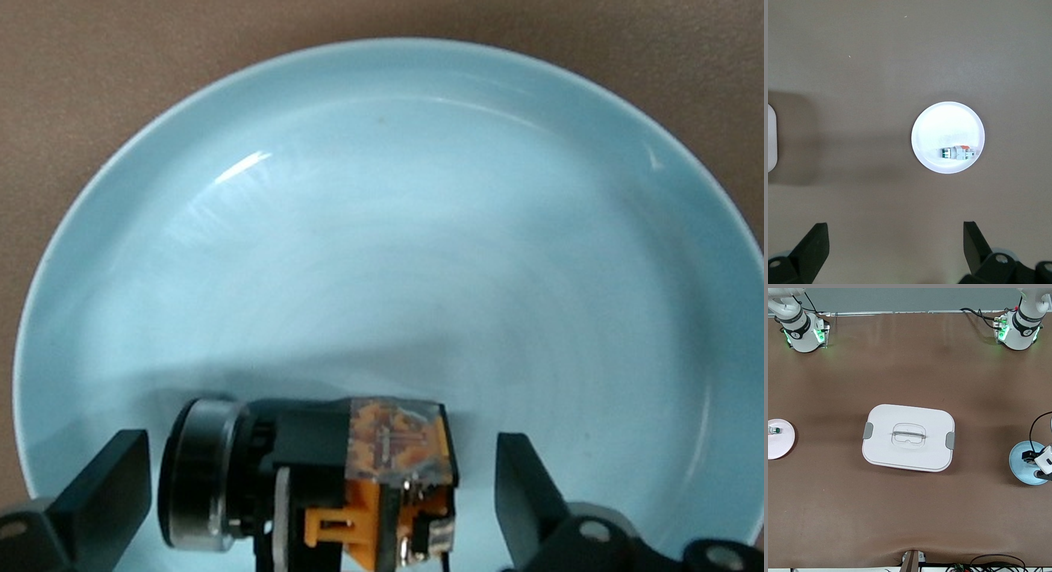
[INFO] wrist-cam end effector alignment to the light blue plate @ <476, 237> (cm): right by 3.9, up by 6.5
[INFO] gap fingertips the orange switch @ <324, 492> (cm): 3.8
